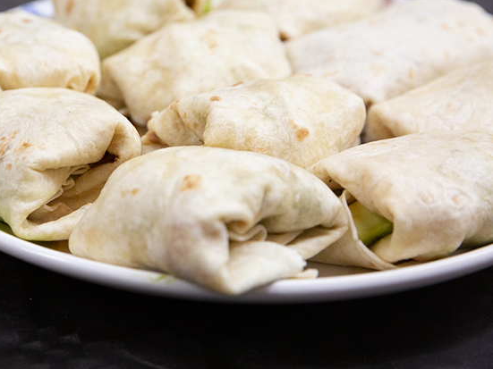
In real life, the folded tortilla at pixel <211, 216> is about 10.0 centimetres long.
